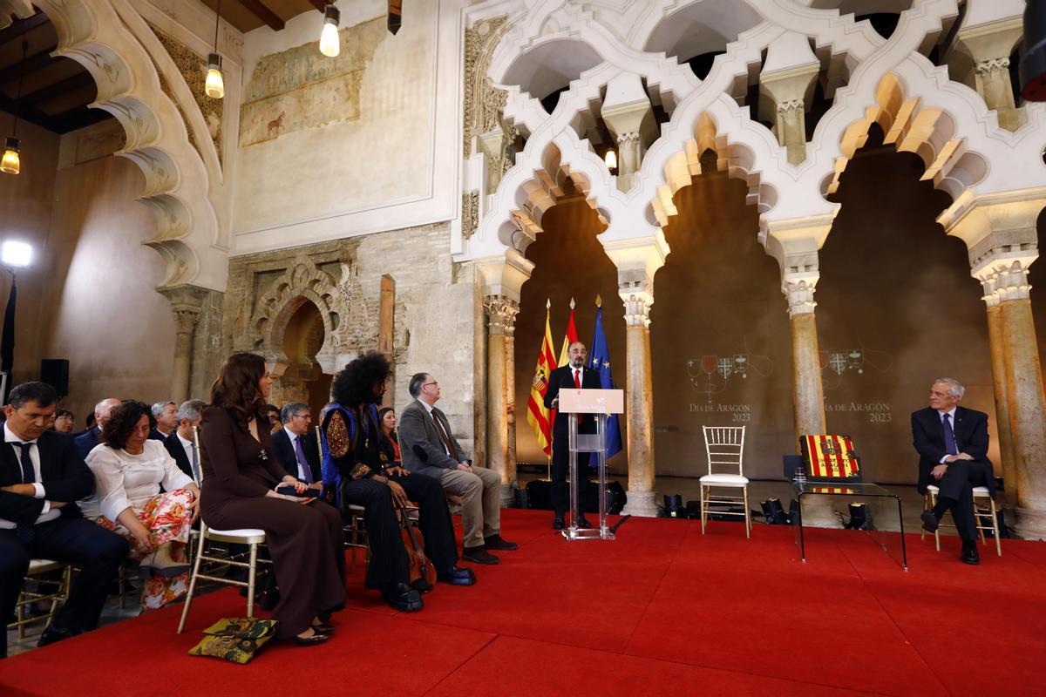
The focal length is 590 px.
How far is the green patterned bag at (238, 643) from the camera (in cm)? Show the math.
Edge pixels: (189, 654), (276, 621)
Actual span ≈ 37.6 cm
Span in pixels = sqrt((276 - 189)^2 + (654 - 621)^2) = 93 px
Depth = focal length * actual span / span in pixels = 590 * 37.6 / 93 = 238.5 cm
